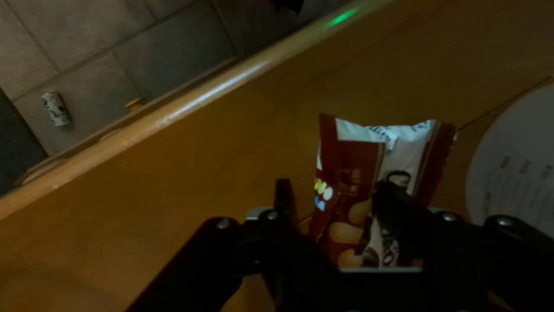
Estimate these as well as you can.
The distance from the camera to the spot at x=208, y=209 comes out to 16 centimetres.
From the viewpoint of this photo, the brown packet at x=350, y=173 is 14 centimetres away.
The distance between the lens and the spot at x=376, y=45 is 16 centimetres.
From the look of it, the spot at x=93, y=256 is 16 centimetres from the camera.
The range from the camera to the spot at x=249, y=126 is 16 centimetres.
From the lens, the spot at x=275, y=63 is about 15 centimetres away.
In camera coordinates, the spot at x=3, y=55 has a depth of 87 centimetres.
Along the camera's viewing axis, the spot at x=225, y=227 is 11 centimetres out.
